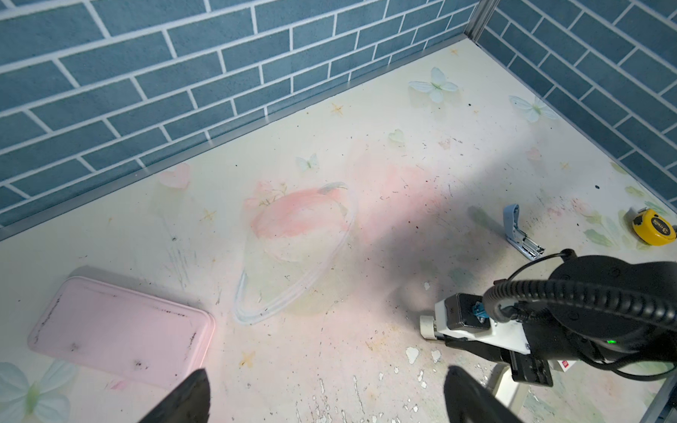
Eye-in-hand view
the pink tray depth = 296 mm
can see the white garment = N
